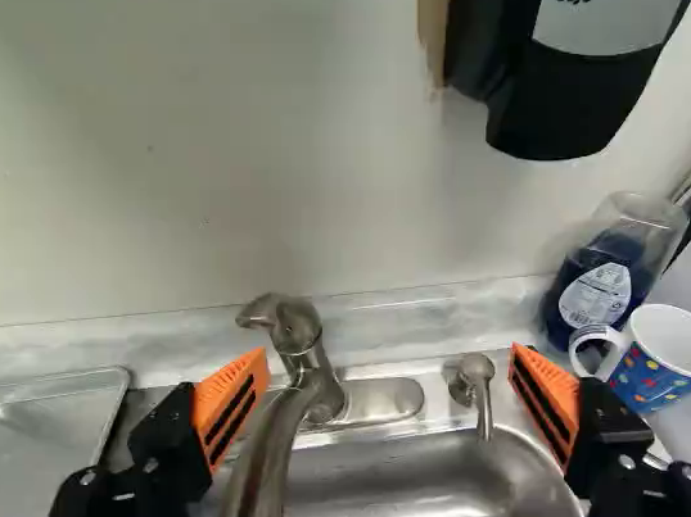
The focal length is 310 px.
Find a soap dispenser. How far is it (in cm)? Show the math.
Position in the image: (567, 103)
Edge pixels: (446, 61), (656, 61)
Span in pixels = 656 − 446 = 210 px
Physical span ≈ 13.0 cm
Distance = focal length × physical span ÷ span in pixels = 310 × 13.0 ÷ 210 = 19.2 cm
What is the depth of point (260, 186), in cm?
29.6
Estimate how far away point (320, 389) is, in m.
0.31
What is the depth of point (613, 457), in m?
0.10
